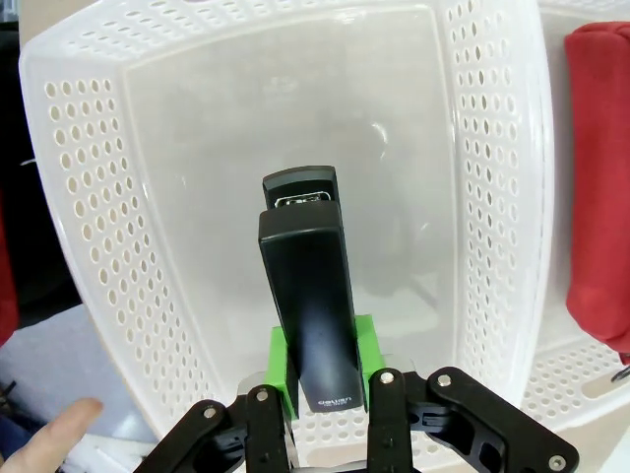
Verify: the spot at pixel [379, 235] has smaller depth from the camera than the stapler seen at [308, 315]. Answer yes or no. No
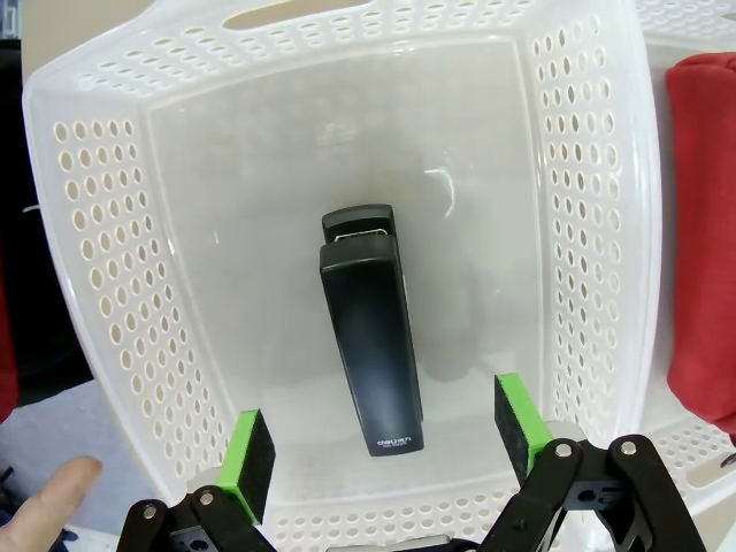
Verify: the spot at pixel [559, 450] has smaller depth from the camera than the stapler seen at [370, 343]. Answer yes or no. Yes
